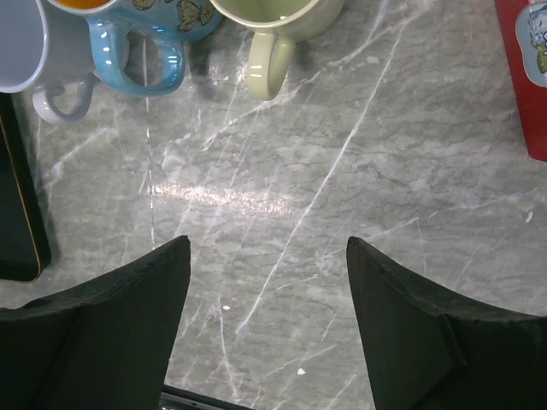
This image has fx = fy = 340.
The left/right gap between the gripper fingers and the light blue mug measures 0.068 m left.
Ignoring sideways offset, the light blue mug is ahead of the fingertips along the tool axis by 0.154 m.
